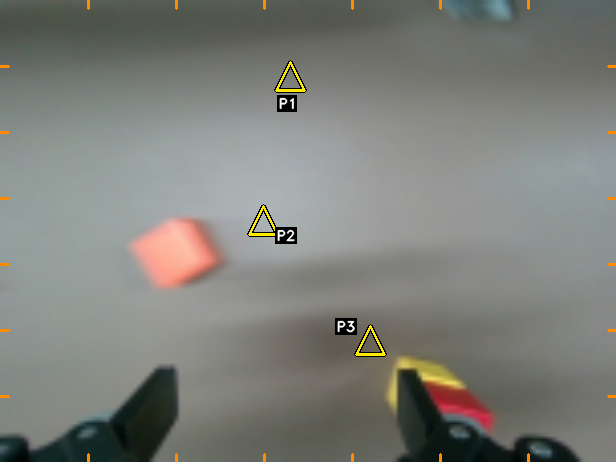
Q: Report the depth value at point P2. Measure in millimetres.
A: 389 mm
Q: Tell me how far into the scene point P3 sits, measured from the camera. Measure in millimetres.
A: 399 mm
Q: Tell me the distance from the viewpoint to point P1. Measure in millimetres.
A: 387 mm
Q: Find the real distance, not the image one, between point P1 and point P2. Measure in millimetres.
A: 153 mm
